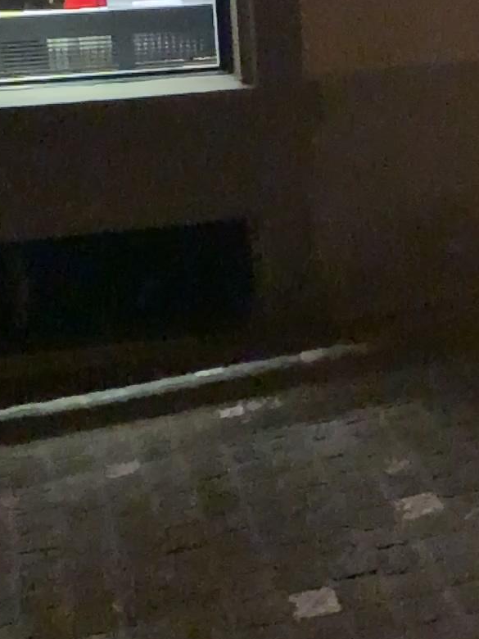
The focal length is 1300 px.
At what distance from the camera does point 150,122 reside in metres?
3.88

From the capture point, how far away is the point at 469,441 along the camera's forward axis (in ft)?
10.9

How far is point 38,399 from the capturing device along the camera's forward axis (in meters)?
3.89

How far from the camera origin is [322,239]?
410 cm

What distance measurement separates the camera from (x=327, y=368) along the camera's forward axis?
12.7ft

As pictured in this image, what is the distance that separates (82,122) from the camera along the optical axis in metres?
3.84

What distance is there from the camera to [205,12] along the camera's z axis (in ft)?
13.6

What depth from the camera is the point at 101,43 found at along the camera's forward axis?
163 inches
